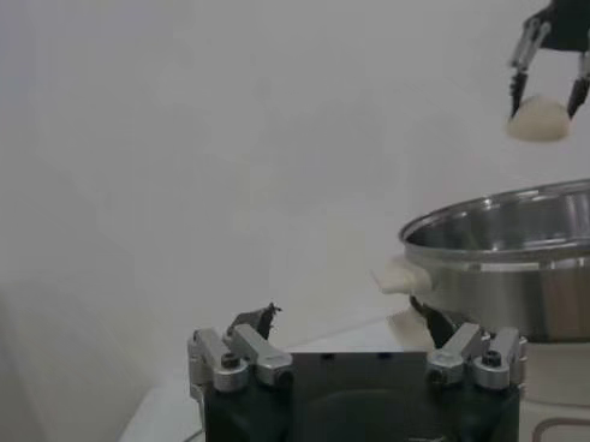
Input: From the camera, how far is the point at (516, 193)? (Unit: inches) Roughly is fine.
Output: That's 20 in.
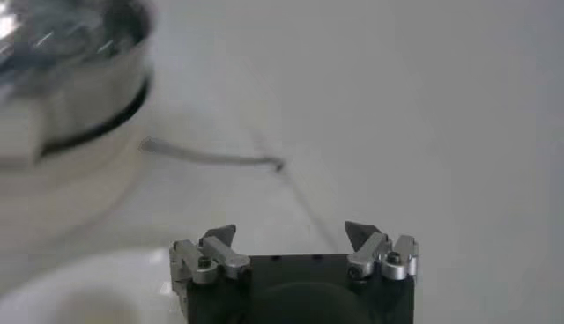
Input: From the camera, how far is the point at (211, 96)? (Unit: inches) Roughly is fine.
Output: That's 21 in.
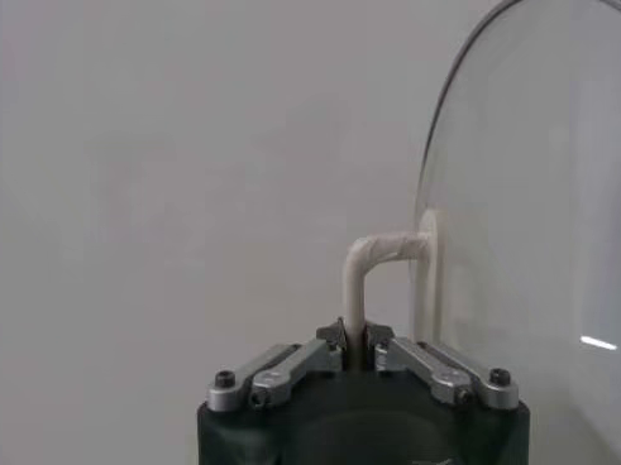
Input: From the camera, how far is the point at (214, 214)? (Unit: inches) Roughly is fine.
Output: That's 20 in.
